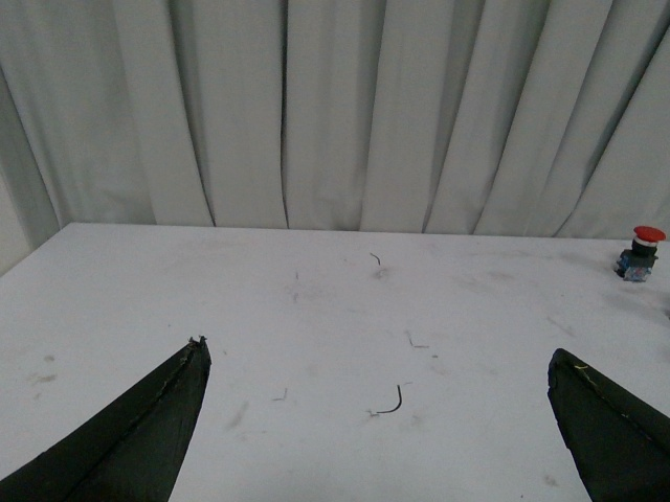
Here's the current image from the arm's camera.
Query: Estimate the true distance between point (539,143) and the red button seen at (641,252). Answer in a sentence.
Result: It's about 8.3 in.
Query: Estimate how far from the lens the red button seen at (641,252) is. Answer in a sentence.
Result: That's 23.0 in.
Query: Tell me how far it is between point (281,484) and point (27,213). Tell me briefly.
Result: About 22.0 in, straight-line.
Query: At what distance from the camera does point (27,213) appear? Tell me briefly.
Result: Roughly 24.1 in from the viewpoint.
